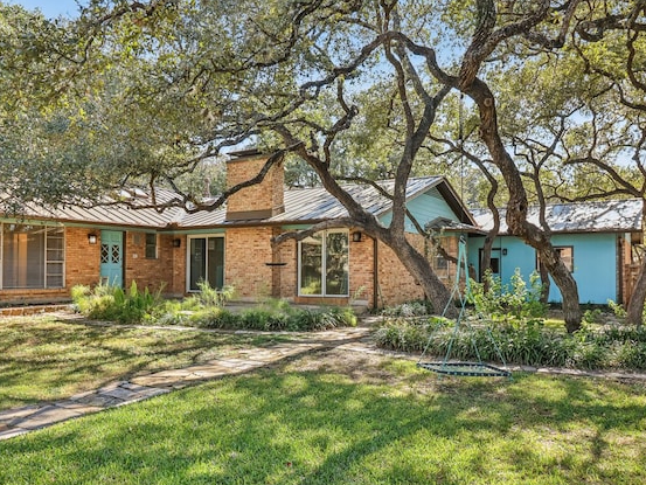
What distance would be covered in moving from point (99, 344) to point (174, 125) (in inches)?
155

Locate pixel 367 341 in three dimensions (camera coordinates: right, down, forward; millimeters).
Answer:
(788, 1760, 8831)

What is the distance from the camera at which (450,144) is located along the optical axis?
15226 mm

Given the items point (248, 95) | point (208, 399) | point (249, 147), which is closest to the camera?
point (208, 399)

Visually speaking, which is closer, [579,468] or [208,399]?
[579,468]

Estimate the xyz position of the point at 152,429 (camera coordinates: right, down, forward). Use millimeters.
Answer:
(-1439, 1579, 4216)

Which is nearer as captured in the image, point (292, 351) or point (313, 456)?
point (313, 456)

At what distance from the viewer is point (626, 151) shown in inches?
719

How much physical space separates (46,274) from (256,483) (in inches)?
549

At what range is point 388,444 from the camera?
3.87 meters

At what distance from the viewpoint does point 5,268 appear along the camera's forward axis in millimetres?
13886

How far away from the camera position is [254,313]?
1065 centimetres

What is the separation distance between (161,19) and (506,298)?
19.9 ft

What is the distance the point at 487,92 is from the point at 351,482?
242 inches

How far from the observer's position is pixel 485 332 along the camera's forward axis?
7573 mm

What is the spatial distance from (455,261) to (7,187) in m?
12.1

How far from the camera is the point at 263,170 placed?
37.3 ft

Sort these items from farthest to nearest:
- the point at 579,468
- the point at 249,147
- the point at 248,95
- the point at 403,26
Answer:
the point at 249,147 → the point at 403,26 → the point at 248,95 → the point at 579,468

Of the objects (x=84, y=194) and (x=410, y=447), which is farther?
(x=84, y=194)

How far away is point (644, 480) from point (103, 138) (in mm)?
9581

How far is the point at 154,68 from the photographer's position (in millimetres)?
7830

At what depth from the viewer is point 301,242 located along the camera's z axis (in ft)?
48.7

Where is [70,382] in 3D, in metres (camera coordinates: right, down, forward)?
(-3.04, 1.69, 6.03)
